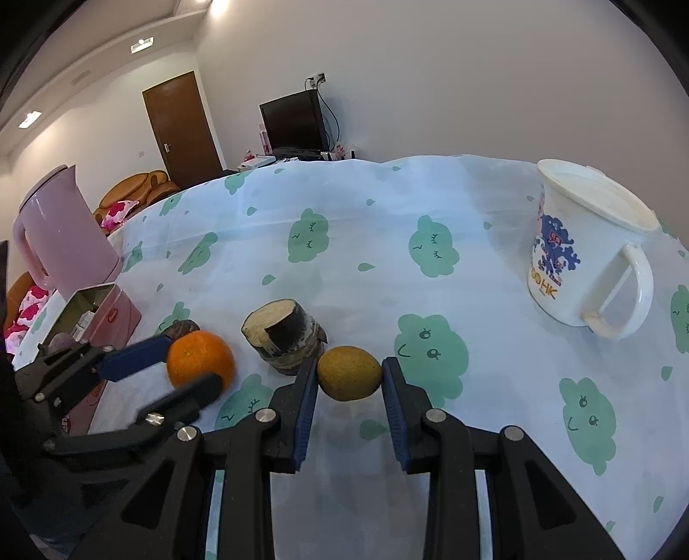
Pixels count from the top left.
At what distance from the camera does point column 249, row 360 appear, in inches? Leave out the unit.
6.7
Seen from the camera, which is farther off, point column 346, row 300 or point column 516, row 394?
point column 346, row 300
is point column 518, row 175 behind point column 234, row 126 depth-wise
Return a boolean.
false
